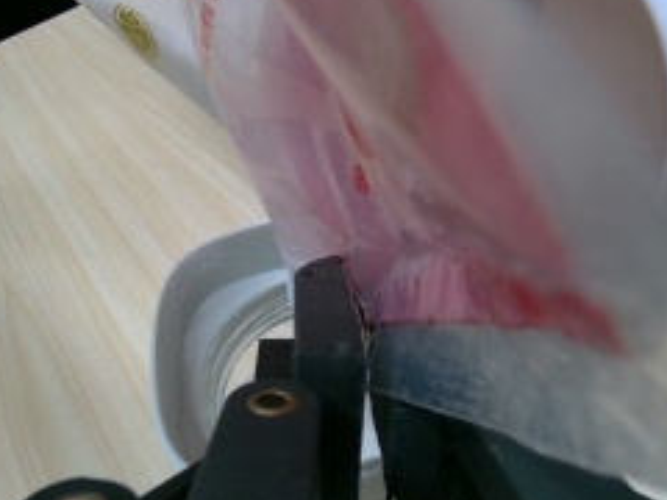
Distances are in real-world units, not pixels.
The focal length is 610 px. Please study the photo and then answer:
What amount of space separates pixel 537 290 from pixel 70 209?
0.33 metres

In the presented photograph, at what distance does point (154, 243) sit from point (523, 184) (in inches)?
10.88

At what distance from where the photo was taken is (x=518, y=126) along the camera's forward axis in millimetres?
65

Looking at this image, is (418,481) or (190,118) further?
(190,118)

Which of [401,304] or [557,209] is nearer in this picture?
[557,209]

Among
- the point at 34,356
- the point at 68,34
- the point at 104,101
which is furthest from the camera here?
the point at 68,34

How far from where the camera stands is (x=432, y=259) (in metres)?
0.09

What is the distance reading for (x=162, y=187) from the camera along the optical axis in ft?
1.14

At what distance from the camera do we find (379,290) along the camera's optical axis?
96 millimetres

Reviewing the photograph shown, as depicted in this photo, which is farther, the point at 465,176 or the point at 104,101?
the point at 104,101

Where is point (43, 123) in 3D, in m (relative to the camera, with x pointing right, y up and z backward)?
(-0.203, 0.088, -0.414)

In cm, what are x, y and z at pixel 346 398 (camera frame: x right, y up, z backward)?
(0.2, -2.0, -8.0)

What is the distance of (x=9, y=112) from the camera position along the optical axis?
1.419 feet

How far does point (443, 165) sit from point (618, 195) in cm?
1.9

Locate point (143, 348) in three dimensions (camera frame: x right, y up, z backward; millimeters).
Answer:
(-87, -45, -271)

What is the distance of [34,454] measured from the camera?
241mm

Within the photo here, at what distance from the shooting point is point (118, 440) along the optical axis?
0.788ft

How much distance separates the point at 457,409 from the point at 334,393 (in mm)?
16

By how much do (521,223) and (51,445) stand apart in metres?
0.24

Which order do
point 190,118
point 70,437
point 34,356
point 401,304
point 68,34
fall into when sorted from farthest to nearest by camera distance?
point 68,34 > point 190,118 > point 34,356 > point 70,437 > point 401,304

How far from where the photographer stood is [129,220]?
331mm

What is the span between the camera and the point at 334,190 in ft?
0.36

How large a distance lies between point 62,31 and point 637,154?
1.796 feet
